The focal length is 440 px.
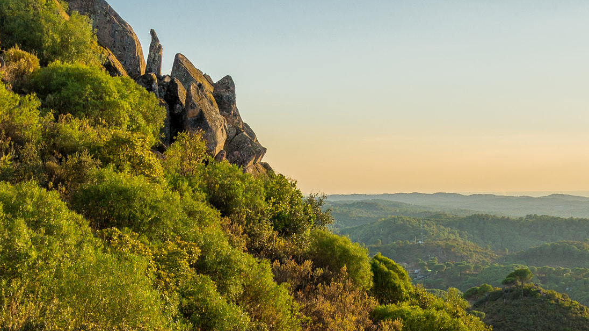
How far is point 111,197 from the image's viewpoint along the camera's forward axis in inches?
765

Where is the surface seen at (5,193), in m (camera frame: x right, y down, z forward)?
(-9.00, 0.99, 15.57)

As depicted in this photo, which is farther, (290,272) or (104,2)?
(104,2)

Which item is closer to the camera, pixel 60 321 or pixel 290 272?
pixel 60 321

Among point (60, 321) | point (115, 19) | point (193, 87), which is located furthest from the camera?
point (115, 19)

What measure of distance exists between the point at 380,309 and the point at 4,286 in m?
17.9

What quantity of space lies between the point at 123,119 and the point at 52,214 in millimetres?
15803

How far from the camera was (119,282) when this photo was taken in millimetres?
12647

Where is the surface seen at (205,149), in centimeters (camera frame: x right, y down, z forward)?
(-609, -102, 3335)

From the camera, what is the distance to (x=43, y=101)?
29.9 meters

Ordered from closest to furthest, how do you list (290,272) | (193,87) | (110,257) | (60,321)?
(60,321) < (110,257) < (290,272) < (193,87)

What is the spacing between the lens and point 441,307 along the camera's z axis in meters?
30.6

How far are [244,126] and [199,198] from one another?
22.6m

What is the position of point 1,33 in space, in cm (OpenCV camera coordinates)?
(-2148, -968, 3784)

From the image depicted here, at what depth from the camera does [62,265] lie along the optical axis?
516 inches

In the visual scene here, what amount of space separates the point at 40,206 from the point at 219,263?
6989mm

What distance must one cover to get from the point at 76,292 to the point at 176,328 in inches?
104

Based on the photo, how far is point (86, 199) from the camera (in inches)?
768

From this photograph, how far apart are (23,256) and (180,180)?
45.8 feet

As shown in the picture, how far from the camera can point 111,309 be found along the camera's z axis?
11.8 metres

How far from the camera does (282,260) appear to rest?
27.6m

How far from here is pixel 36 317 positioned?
28.7 feet

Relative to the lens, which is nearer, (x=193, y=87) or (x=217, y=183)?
(x=217, y=183)
